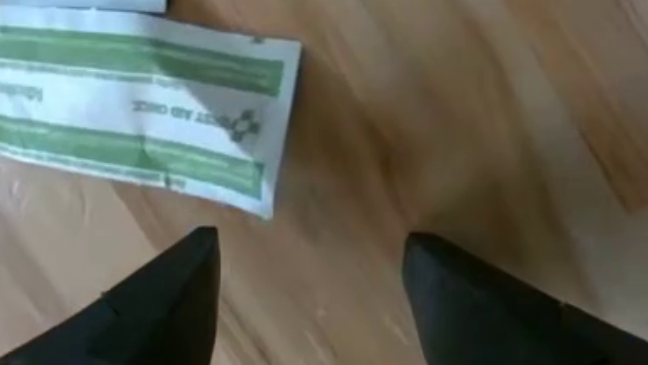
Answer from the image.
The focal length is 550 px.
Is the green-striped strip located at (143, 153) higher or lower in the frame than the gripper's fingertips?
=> higher
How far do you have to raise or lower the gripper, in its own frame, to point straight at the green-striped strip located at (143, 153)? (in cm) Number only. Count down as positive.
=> -2.1
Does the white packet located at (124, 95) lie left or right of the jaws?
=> left
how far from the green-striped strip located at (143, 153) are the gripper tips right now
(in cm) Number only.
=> 4.2
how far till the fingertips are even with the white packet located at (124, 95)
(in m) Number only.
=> 0.007
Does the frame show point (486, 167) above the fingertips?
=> yes
